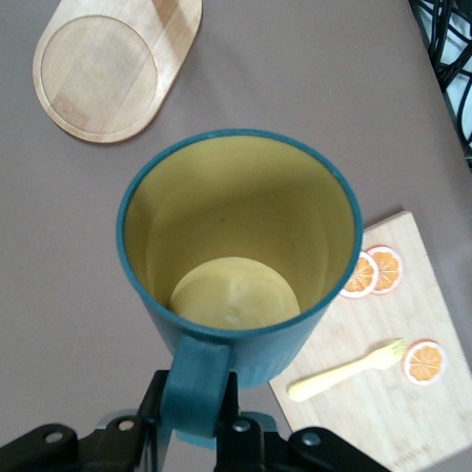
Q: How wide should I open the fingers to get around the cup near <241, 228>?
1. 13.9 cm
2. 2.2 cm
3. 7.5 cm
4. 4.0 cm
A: 3
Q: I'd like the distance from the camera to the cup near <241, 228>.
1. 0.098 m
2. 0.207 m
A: 2
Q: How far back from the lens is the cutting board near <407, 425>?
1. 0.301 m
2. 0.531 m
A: 2
